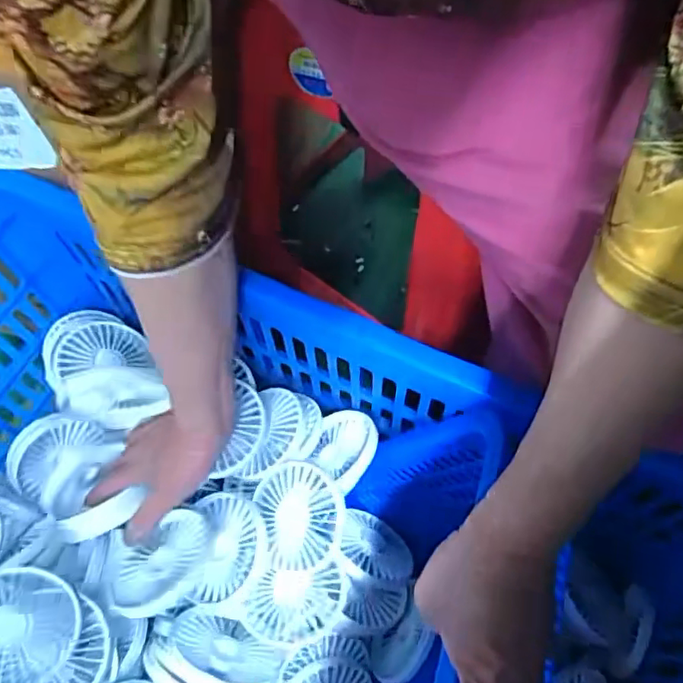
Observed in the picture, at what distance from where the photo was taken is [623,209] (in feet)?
0.75

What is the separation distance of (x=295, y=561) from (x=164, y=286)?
0.23 m

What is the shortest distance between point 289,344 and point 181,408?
0.316 feet

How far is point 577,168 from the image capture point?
303mm

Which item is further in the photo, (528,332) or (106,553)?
(106,553)

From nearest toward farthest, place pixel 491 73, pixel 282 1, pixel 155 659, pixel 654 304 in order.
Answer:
pixel 654 304 < pixel 491 73 < pixel 282 1 < pixel 155 659

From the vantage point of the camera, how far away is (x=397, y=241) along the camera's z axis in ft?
3.08

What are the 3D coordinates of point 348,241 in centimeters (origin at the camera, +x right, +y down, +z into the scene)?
(1.2, -15.3, 93.4)

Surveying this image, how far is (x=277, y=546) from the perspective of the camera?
44.7 cm

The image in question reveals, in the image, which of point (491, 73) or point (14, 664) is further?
point (14, 664)

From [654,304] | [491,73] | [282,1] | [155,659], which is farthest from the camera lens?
[155,659]

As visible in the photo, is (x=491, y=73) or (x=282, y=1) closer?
(x=491, y=73)

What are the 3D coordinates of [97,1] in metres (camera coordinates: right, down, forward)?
(-0.093, -0.128, 0.236)

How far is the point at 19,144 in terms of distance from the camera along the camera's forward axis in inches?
18.10

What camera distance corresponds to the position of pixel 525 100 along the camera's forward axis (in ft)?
0.99

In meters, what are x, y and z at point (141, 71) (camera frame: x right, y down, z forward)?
(-0.088, -0.117, 0.270)

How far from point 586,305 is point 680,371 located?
0.152ft

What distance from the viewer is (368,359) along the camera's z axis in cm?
42.4

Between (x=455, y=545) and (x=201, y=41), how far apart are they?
0.27 m

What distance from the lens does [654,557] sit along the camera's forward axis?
20.14 inches

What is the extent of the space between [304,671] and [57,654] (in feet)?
0.61

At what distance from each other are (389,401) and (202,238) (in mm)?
194

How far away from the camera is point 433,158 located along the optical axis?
328mm
